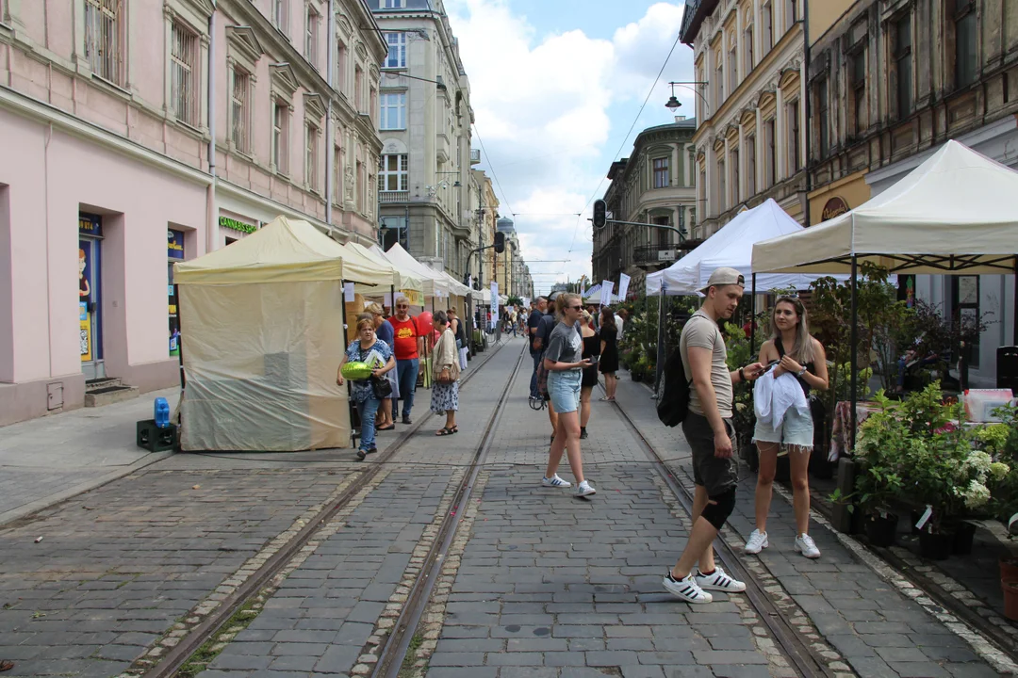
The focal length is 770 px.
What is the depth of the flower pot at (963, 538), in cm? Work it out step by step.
Opposite edges: (966, 521), (960, 555)
Physical span ≈ 22.0 cm
Apparent span = √((966 − 960)² + (555 − 521)²) = 35 px
Distance = focal length × physical span ÷ apparent span = 770 × 22.0 ÷ 35 = 484.0 cm
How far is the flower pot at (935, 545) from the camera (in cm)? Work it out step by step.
Opposite edges: (919, 545), (952, 545)
Physical span ≈ 21.1 cm
Apparent span = 952 − 919 = 33 px
Distance = focal length × physical span ÷ apparent span = 770 × 21.1 ÷ 33 = 492.3 cm
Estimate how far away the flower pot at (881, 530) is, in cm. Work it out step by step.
Opposite edges: (878, 513), (878, 546)
Physical span ≈ 22.4 cm
Apparent span = 546 − 513 = 33 px
Distance = focal length × physical span ÷ apparent span = 770 × 22.4 ÷ 33 = 522.7 cm
